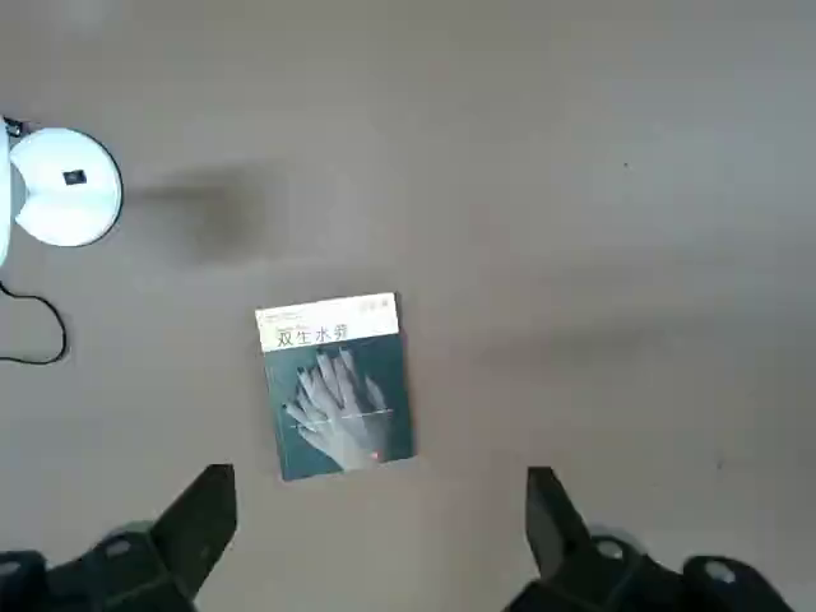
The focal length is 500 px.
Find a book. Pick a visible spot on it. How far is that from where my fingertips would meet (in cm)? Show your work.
Where the fingertips would meet: at (384, 473), depth ~ 15.6 cm
Book: at (333, 351), depth ~ 59.3 cm
Forward = object depth - fingertip depth = 59.3 - 15.6 = 43.7 cm
Right of the fingertips ~ -8.4 cm
Down from the fingertips ~ -0.5 cm
Distance = sqrt(forward**2 + right**2 + down**2) = sqrt(43.7**2 + (-8.4)**2 + (-0.5)**2) = 44.5 cm
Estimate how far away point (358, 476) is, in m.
0.644
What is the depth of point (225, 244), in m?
0.605
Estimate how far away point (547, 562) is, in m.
0.117
